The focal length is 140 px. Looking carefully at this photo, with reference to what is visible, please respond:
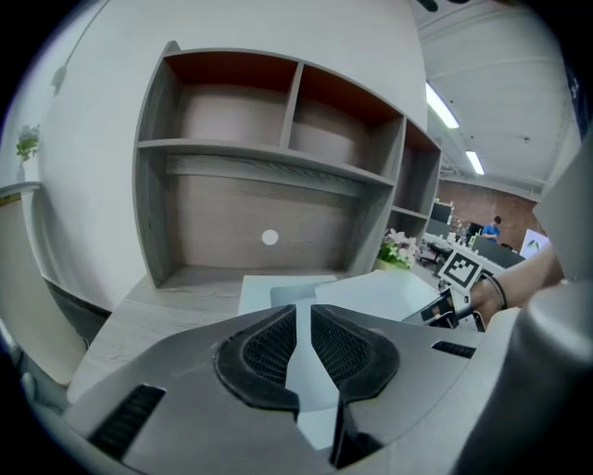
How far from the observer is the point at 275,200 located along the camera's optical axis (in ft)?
1.284

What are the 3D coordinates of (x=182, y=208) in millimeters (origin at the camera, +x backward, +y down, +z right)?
(-320, -83, -327)

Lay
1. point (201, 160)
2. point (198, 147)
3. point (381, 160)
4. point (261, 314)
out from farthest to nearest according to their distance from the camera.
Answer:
point (381, 160)
point (201, 160)
point (198, 147)
point (261, 314)

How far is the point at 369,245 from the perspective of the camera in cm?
42.2

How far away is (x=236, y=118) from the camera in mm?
282

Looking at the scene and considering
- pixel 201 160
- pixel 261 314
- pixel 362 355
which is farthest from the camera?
pixel 201 160

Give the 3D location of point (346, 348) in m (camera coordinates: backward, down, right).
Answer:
(-0.066, 0.064, 0.027)

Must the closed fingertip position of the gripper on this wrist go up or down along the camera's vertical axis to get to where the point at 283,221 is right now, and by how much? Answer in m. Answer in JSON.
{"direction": "up", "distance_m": 0.104}

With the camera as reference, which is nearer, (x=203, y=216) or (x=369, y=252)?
(x=203, y=216)

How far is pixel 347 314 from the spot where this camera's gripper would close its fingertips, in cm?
3.4

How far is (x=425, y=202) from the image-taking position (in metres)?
0.433

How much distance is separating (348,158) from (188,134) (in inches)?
18.55

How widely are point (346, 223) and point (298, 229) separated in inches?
6.89

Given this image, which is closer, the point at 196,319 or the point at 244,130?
the point at 196,319

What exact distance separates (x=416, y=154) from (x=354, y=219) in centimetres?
41.4

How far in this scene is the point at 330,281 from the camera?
35.1 centimetres

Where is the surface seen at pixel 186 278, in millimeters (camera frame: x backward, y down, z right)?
(-325, 116, -318)

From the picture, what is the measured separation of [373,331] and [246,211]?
1.283 ft

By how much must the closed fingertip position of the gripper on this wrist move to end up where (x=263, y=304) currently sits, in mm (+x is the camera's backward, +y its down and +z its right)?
(-135, 73, -75)

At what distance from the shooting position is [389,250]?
440 millimetres

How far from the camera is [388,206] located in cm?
35.3

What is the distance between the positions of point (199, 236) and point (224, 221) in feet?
0.300

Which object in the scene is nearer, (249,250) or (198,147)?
(198,147)

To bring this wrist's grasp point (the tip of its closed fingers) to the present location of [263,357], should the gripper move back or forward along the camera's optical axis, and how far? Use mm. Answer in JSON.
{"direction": "back", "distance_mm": 45}

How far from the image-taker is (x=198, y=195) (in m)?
0.324

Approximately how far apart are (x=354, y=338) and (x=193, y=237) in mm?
456

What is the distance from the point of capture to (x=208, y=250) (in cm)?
38.7
